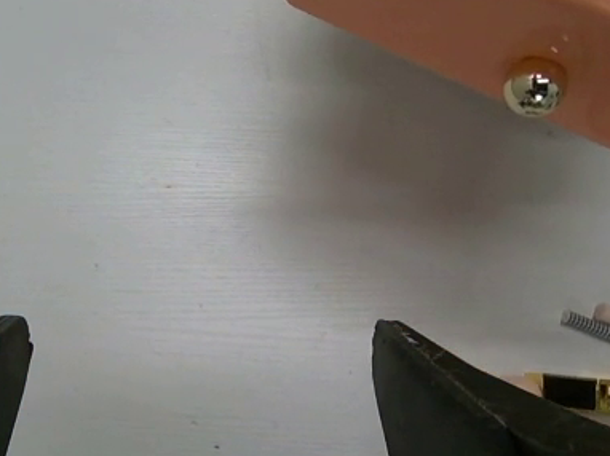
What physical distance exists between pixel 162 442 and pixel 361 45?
316 mm

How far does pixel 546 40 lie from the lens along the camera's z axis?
0.241m

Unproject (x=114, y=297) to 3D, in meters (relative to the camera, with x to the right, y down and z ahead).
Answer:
(-0.129, 0.047, 0.411)

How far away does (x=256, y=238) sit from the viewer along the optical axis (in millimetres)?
435

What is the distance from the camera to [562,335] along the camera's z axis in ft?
1.485

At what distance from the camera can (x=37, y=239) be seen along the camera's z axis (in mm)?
412

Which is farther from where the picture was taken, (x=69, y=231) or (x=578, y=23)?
(x=69, y=231)

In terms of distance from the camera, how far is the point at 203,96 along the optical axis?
0.451 m

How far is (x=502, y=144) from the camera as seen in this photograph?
476mm

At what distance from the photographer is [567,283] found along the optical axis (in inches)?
18.16

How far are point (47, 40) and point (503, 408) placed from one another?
17.44 inches

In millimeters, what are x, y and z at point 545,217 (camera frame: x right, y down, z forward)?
(168, -7, 469)

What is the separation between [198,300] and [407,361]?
31.1cm

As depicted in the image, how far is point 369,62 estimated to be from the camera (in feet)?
1.558

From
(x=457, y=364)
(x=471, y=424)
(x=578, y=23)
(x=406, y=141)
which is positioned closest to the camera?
(x=471, y=424)

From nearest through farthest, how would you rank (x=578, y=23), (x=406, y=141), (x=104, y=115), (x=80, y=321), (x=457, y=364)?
(x=457, y=364) < (x=578, y=23) < (x=80, y=321) < (x=104, y=115) < (x=406, y=141)

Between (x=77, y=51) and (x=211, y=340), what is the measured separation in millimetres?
231

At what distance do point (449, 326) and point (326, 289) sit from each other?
8.8 centimetres

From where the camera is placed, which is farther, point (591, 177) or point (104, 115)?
point (591, 177)

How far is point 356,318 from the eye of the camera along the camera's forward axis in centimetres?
43.3

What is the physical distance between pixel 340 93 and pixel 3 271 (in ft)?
0.884

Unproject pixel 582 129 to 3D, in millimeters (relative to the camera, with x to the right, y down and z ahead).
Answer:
(117, -41, 287)
